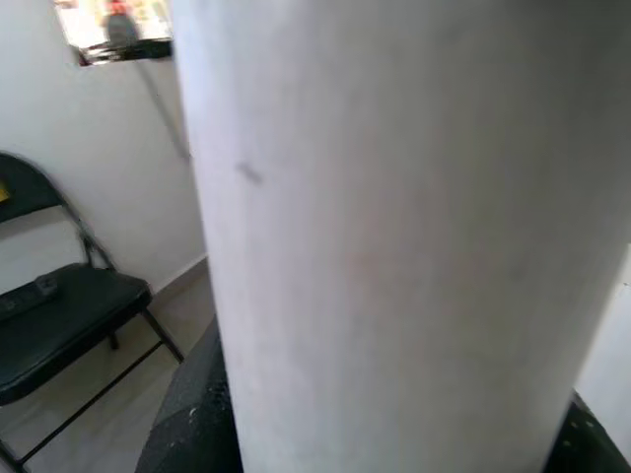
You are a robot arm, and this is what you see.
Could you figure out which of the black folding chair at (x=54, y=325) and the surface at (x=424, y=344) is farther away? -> the black folding chair at (x=54, y=325)
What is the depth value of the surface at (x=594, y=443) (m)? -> ~0.060 m
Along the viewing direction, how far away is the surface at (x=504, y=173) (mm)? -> ~49 mm
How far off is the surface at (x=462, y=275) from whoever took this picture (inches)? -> ~2.1 in
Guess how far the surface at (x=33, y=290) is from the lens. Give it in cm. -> ~93.1 cm
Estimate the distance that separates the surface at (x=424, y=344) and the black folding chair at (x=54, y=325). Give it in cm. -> ~98.4 cm
